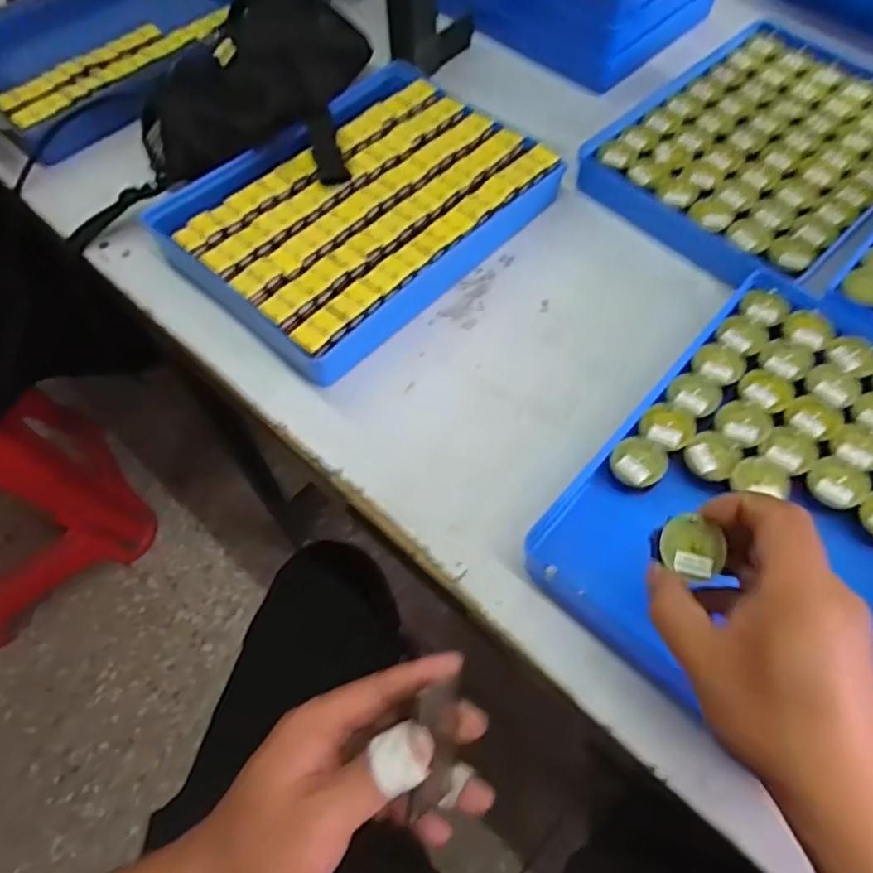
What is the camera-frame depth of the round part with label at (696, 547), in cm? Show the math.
Opposite edges: (657, 545), (726, 545)
Physical size across the line of sight ≈ 3.7 cm
Size in pixels = 726 - 657 = 69 px
Focal length ≈ 620 px
Depth = focal length · physical size / size in pixels = 620 · 3.7 / 69 = 33.2 cm
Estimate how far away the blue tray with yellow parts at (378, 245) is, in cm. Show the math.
Opposite edges: (228, 313), (478, 113)
Physical size across the line of sight ≈ 28.7 cm
Size in pixels = √((478 - 228)² + (313 - 113)²) = 320 px
Depth = focal length · physical size / size in pixels = 620 · 28.7 / 320 = 55.6 cm
